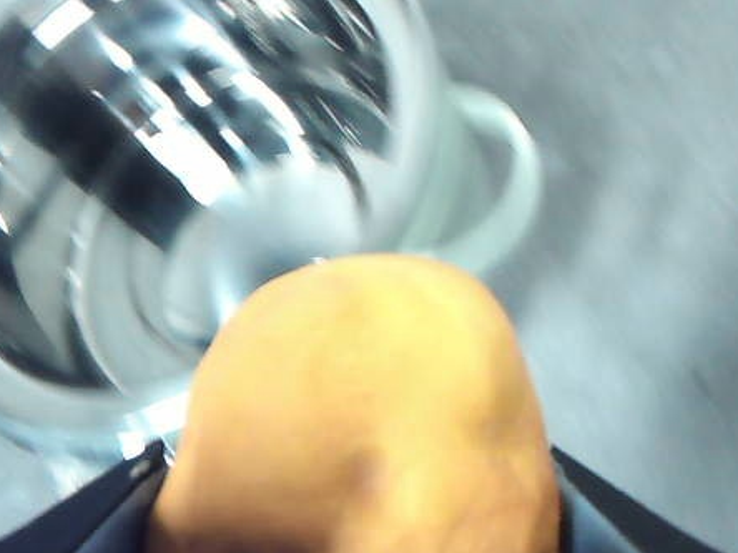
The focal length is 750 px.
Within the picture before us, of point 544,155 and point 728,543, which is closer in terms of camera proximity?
point 728,543

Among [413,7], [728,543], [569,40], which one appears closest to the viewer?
[413,7]

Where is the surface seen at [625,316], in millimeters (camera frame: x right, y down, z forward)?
(119, 19, 350)

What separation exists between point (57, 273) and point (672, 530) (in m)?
0.347

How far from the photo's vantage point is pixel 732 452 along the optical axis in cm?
31.4

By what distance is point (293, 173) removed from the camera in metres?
0.384

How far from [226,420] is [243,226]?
0.302 meters

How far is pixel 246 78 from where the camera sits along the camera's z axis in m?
0.373

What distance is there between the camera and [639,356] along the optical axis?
0.341 meters

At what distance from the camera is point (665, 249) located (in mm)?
358

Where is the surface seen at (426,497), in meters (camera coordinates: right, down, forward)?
(0.007, 0.026, 0.087)

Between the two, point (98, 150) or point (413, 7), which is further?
point (98, 150)

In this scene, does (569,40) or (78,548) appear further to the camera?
(569,40)

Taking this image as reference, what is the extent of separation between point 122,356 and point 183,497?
0.966 ft

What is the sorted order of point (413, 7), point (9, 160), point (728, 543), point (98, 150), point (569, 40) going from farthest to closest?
point (569, 40), point (98, 150), point (9, 160), point (728, 543), point (413, 7)

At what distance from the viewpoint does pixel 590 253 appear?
1.208 feet

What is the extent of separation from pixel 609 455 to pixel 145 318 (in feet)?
0.783

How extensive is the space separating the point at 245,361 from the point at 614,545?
0.054 meters

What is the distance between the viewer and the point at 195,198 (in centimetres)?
40.3

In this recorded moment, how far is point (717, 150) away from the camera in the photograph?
0.370m

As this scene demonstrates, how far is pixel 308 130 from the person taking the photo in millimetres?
378

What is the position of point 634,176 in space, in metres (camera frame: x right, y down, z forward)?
(0.131, -0.049, 0.378)

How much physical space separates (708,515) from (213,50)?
0.302 m
